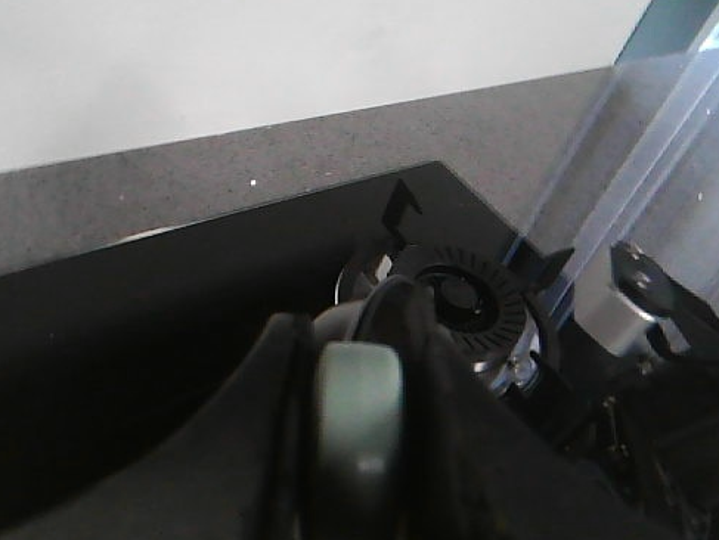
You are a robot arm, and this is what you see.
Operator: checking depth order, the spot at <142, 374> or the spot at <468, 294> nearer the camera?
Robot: spot at <142, 374>
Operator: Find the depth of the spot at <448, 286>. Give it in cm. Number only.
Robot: 56.4
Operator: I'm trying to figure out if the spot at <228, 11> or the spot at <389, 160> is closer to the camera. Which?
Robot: spot at <228, 11>
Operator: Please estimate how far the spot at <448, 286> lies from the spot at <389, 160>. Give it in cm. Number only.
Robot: 21.3
